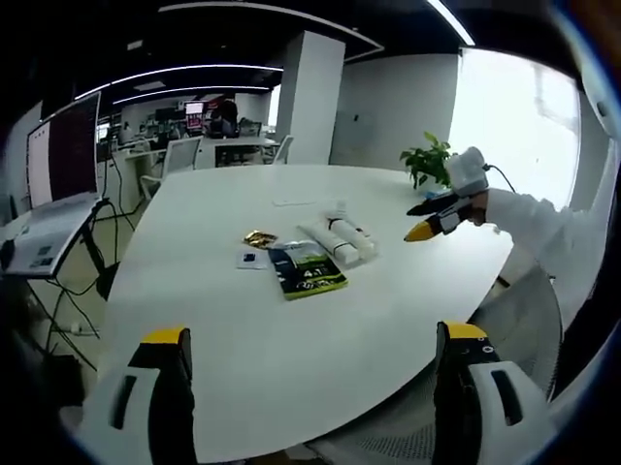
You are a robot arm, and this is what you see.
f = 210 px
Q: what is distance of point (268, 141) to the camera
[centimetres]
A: Around 255.3 centimetres.
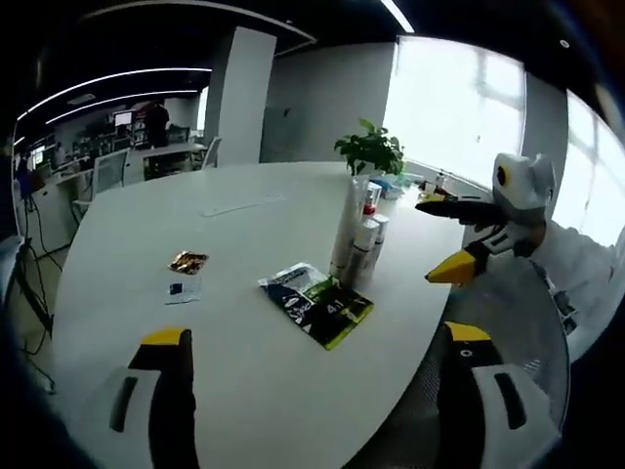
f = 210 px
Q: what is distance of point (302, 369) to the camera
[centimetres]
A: Around 20.8 centimetres.
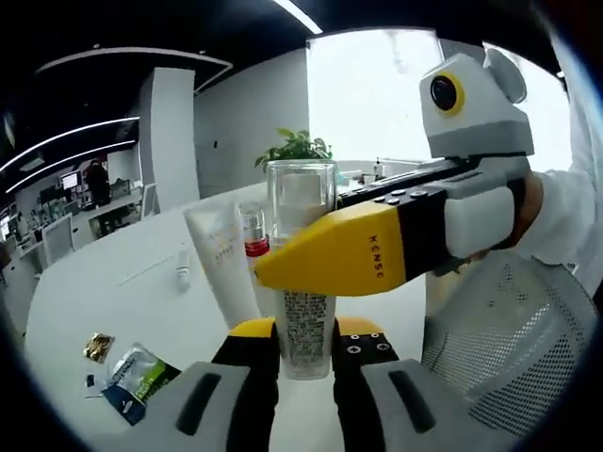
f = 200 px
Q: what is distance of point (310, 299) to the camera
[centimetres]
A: Around 7.9 centimetres.
